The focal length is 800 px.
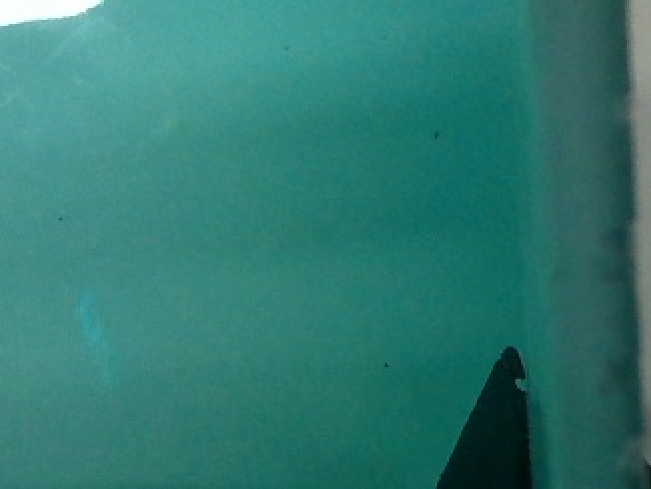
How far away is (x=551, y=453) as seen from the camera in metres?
0.082

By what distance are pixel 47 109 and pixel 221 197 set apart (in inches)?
1.45

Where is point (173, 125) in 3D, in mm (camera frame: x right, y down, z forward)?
(-28, -22, 155)

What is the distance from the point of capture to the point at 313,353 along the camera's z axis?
15.4cm

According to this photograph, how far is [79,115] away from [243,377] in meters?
0.058

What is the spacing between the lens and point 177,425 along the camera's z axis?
6.34 inches

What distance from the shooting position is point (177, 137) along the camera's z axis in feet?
0.508

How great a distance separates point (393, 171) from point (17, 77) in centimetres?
7.3

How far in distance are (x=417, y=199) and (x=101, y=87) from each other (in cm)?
6.3

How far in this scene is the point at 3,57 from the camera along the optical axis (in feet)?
0.524

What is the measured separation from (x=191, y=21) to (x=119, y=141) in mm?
26

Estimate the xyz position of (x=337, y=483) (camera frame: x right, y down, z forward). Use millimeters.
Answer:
(3, 45, 156)

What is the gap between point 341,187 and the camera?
0.150 metres

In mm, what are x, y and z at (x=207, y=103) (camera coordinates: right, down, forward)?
(-21, -26, 153)

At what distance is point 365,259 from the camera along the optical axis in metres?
0.150

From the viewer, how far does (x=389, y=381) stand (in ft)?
0.496

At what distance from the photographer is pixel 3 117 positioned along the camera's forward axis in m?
0.162
